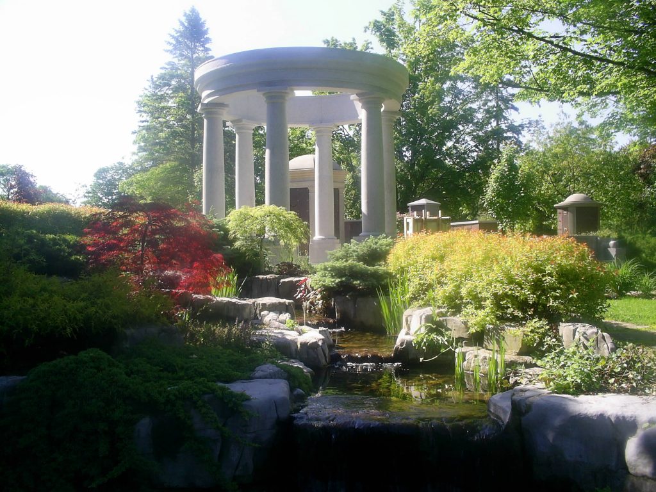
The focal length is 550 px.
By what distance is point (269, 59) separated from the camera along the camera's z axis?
1631 cm

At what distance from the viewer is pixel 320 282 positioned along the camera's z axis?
12953 mm

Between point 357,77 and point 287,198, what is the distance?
14.1 feet

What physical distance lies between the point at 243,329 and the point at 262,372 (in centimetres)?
187

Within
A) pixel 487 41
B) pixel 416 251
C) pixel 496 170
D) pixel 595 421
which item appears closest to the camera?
pixel 595 421

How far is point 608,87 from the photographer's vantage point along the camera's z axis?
44.6 feet

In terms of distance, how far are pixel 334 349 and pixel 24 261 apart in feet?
19.6

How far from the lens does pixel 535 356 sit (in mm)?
7895

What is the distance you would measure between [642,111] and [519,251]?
9.35 meters

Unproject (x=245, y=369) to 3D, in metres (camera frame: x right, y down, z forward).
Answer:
(-1.05, 1.58, 7.01)

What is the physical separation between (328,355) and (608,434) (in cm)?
492

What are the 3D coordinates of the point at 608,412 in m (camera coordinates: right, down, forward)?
(2.73, 1.61, 5.33)

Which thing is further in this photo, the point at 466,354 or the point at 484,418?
the point at 466,354

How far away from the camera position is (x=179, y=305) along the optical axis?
363 inches

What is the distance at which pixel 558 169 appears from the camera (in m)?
33.5

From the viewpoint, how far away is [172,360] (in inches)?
259

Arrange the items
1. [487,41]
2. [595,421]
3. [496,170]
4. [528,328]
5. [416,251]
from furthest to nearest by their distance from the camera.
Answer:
[496,170] → [487,41] → [416,251] → [528,328] → [595,421]

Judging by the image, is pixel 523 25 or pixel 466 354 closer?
pixel 466 354

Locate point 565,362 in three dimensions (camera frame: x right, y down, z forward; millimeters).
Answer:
(2898, 1428, 6699)

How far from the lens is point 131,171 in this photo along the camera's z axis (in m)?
45.4

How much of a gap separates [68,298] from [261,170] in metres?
29.5

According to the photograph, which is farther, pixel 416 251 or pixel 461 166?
pixel 461 166

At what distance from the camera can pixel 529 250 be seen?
29.3ft
